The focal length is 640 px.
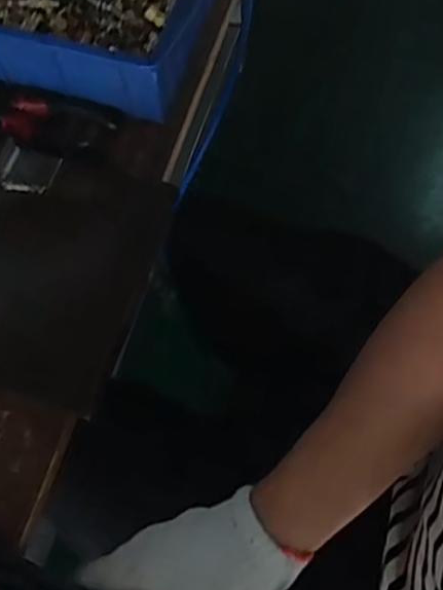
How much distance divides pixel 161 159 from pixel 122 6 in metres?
0.127

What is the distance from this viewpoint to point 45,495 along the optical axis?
1.370ft

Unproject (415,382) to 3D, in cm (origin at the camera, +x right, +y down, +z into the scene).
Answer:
(11.6, 5.1, 38.3)

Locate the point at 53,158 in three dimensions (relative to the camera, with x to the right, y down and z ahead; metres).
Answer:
(-0.130, -0.107, 0.497)

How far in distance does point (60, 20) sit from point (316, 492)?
376mm

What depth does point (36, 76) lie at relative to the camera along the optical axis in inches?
19.90

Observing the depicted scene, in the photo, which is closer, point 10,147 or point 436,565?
point 436,565

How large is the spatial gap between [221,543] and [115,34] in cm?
35.8

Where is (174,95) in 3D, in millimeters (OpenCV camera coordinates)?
(-38, -163, 509)

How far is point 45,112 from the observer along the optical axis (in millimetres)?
512

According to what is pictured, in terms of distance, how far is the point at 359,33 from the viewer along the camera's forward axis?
1310 mm

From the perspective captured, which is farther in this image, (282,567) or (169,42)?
(169,42)

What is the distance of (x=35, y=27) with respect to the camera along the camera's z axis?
46.9cm

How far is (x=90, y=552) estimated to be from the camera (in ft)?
2.014

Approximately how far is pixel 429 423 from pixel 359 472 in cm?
5.2

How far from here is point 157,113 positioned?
508 mm

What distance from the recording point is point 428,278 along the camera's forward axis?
406 mm

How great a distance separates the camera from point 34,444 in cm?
43.2

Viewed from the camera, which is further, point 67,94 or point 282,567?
point 67,94

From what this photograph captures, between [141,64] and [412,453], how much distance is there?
0.319m

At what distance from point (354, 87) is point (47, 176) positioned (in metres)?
1.164
